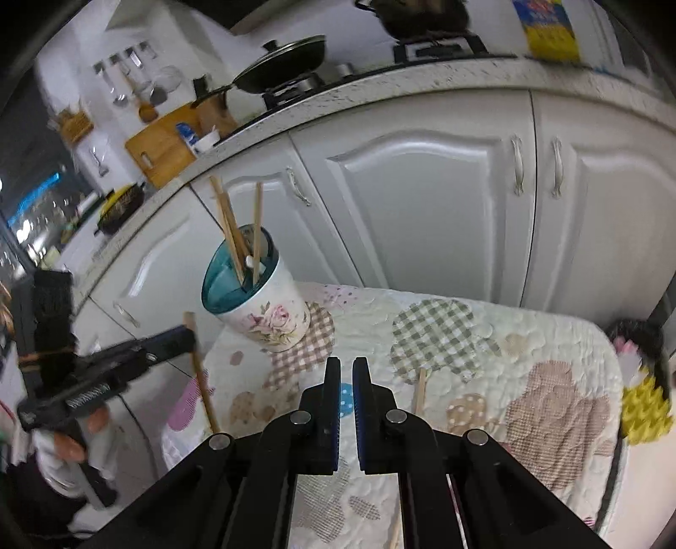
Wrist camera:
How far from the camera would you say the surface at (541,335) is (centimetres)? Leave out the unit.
22.1
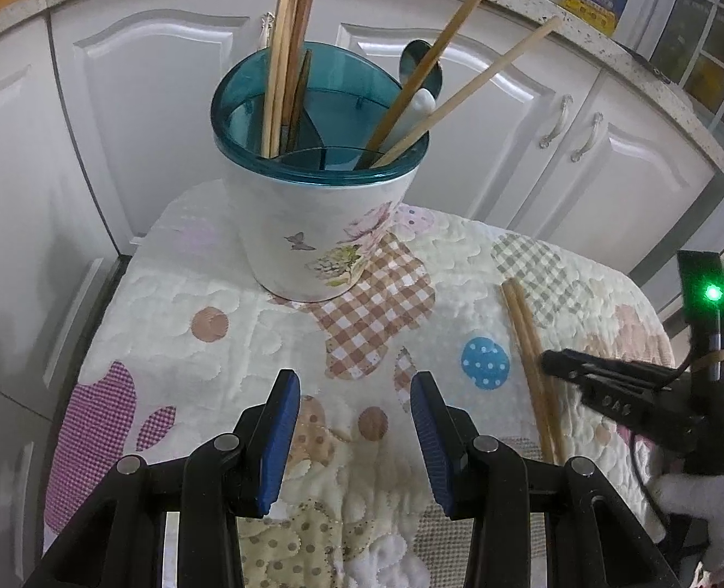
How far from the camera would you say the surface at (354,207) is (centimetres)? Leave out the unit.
15.5
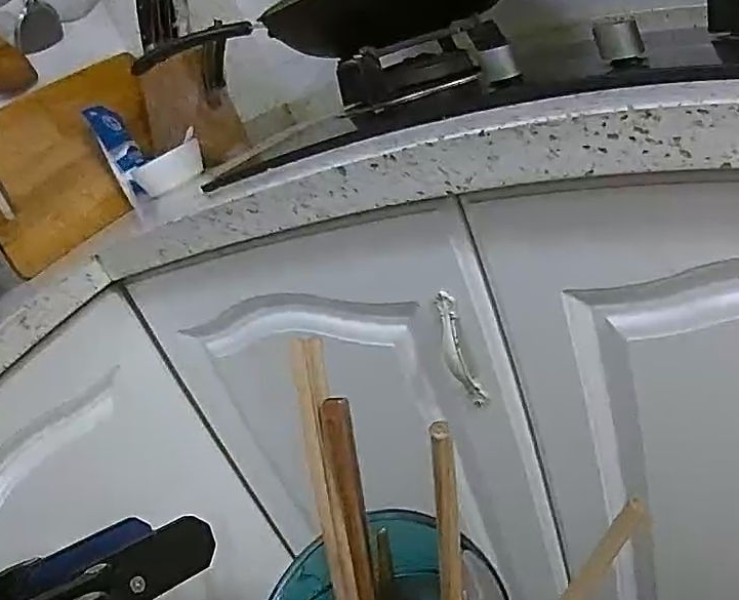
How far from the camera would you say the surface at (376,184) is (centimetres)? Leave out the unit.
45.2
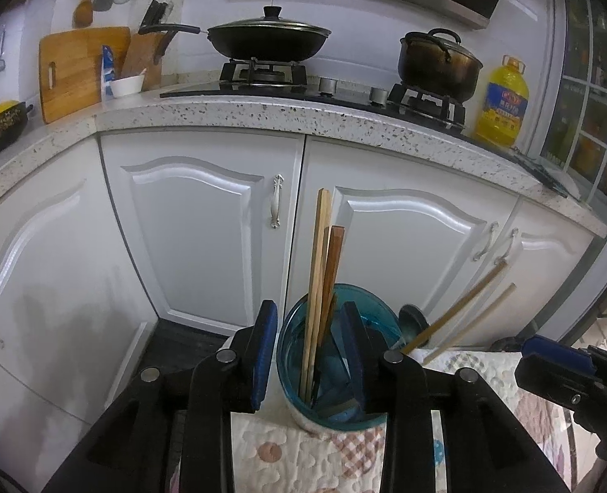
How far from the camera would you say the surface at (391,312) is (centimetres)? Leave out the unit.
22.0
